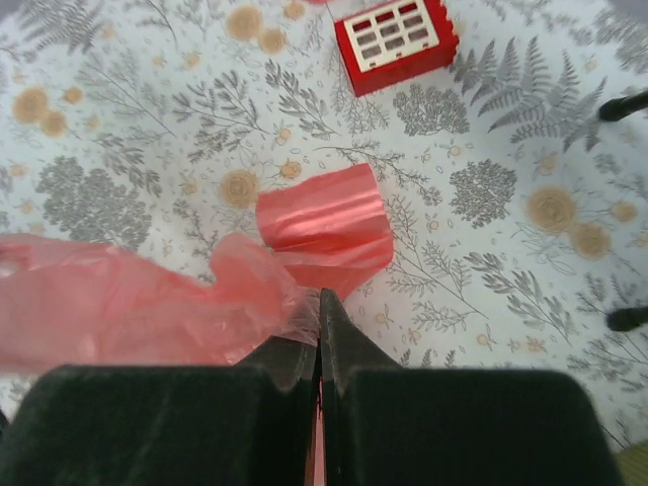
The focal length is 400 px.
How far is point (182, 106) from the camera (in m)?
0.420
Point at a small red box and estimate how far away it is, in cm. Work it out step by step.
Position in the image: (399, 39)
Edges: (344, 60), (450, 21)
Span in the image = √((450 - 344)² + (60 - 21)²) = 113 px
Physical span ≈ 10.0 cm
Distance = focal length · physical span / span in the image = 400 · 10.0 / 113 = 35.4 cm
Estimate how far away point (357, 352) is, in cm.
8.8
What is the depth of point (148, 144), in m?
0.420
